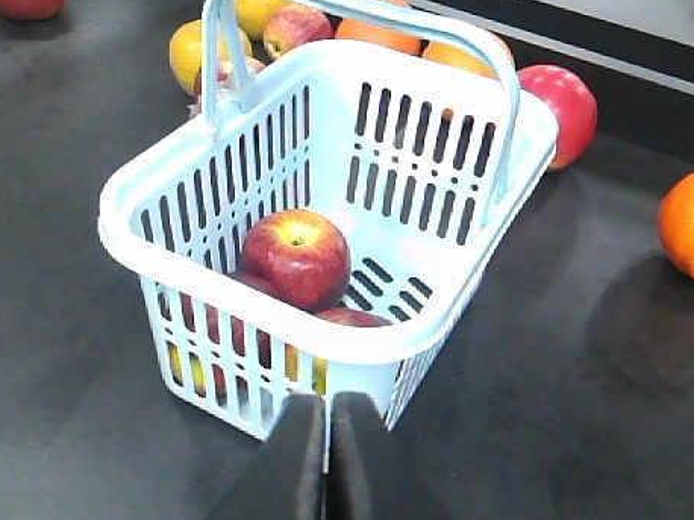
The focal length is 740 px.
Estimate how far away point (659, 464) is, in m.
0.479
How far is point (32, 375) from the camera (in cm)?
48.9
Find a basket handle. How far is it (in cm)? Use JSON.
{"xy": [418, 23], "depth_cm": 36.2}
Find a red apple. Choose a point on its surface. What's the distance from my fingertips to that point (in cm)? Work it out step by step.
Where the fingertips would meet: pixel (340, 449), depth ~ 12.0 cm
Red apple: pixel (553, 84), depth ~ 66.4 cm
Ahead = object depth - fingertip depth = 66.4 - 12.0 = 54.4 cm
Right of the fingertips ~ 18.9 cm
Down from the fingertips ~ -19.0 cm
Distance = sqrt(ahead**2 + right**2 + down**2) = sqrt(54.4**2 + 18.9**2 + (-19.0)**2) = 60.6 cm
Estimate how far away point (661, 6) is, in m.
1.029
